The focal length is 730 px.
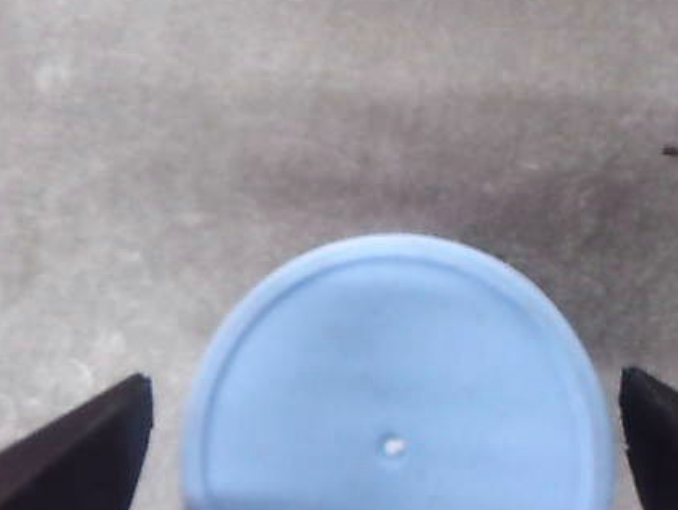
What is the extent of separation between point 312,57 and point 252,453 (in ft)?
0.478

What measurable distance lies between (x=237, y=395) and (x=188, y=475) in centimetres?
1.2

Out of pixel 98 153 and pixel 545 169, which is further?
pixel 98 153

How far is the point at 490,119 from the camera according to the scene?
0.670 feet

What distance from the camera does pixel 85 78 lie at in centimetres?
22.6

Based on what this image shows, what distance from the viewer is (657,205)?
0.637 feet

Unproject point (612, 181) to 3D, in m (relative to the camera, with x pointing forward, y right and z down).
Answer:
(0.197, 0.075, -0.020)

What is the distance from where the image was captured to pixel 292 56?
0.216m

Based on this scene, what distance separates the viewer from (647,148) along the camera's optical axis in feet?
0.644

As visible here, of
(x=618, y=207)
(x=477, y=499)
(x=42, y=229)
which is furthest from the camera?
(x=42, y=229)

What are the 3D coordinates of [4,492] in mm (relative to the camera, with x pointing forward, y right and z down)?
(90, -39, 27)

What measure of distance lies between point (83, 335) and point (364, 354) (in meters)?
0.143

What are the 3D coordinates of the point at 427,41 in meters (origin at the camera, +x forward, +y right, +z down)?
(0.210, 0.026, -0.062)

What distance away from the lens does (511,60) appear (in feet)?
0.674

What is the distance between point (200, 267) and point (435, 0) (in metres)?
0.103

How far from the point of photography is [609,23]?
7.96 inches

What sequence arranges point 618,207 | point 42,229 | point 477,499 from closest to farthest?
point 477,499 < point 618,207 < point 42,229

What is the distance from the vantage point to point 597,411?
0.090 m

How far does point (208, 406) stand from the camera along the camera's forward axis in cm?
9.8

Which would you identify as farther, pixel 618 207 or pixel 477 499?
pixel 618 207

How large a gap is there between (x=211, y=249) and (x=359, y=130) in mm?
54

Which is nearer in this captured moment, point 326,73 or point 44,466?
point 44,466

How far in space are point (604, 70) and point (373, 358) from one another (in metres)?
0.143
